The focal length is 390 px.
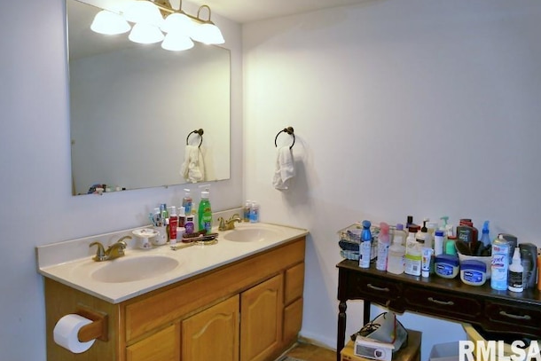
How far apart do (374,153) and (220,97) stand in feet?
3.55

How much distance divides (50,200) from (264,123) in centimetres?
144

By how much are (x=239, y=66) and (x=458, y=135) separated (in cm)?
152

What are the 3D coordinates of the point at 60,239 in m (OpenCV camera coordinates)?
(-0.98, 0.28, 1.81)

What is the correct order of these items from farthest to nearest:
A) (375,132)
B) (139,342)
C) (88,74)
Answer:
(375,132), (88,74), (139,342)

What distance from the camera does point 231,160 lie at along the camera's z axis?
9.05ft

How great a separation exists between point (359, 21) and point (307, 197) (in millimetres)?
1122

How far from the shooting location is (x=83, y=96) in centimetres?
188

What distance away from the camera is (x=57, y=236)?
1798 mm

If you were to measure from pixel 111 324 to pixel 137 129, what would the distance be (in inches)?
42.9

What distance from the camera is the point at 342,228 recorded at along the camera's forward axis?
2.47 meters

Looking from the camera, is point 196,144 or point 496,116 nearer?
point 496,116

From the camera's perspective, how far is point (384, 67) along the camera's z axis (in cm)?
226

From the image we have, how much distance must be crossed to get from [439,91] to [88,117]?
5.97 ft

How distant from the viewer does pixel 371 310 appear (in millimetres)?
2409

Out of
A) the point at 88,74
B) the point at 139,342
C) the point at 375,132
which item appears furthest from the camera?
the point at 375,132

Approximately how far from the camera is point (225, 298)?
1.96 meters

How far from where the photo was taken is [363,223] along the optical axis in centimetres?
204

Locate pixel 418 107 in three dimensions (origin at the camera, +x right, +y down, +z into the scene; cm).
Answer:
(82, -40, 218)

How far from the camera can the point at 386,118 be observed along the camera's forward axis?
228 cm

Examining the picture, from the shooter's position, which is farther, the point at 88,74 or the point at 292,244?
the point at 292,244

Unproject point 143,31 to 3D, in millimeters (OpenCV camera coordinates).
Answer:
(-672, -786, 2062)

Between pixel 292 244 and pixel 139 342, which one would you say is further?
pixel 292 244
